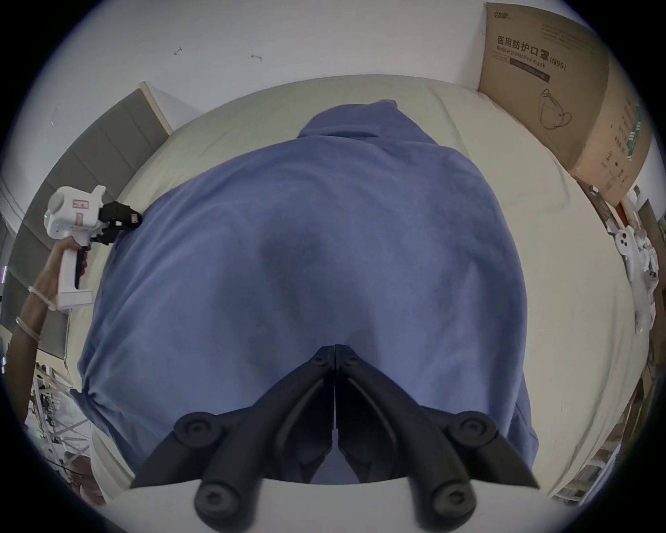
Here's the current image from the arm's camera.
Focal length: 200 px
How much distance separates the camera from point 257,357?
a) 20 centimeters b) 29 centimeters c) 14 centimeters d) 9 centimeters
c
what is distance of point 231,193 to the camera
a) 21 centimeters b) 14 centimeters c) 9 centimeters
a
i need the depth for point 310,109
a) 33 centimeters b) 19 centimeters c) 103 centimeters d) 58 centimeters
a
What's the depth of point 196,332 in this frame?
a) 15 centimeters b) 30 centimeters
a
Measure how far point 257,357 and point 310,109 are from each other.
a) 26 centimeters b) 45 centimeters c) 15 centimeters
b
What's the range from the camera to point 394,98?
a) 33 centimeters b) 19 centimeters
a
